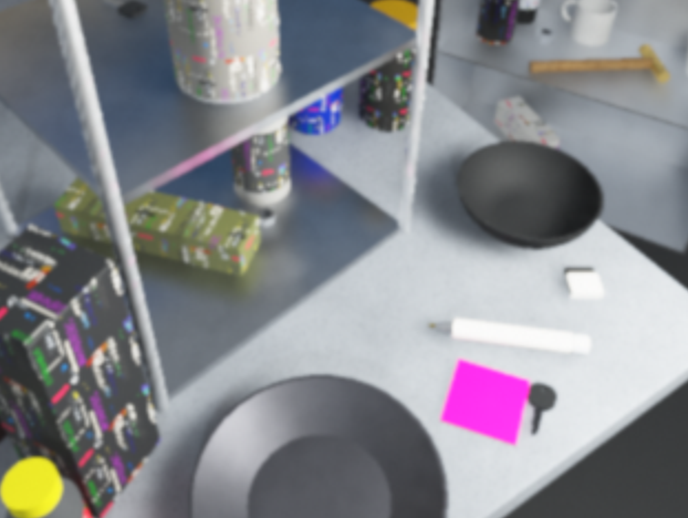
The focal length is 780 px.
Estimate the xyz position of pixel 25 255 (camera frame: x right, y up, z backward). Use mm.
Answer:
(-185, 3, -457)

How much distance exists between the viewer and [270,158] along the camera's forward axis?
724 mm

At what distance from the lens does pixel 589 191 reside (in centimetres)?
75.3

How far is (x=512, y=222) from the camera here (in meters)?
0.761

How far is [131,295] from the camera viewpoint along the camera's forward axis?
0.517 meters

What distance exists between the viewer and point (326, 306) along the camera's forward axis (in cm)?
69.4

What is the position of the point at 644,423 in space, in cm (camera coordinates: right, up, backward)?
(53.9, -29.0, -143.2)

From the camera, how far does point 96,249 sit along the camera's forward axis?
0.723 metres

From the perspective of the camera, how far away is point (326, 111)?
2.699 ft

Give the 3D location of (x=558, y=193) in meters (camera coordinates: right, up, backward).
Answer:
(0.217, 0.067, -0.779)

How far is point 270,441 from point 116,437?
4.58 inches

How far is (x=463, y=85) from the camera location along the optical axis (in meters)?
1.962

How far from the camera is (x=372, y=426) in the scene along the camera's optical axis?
60.6 cm
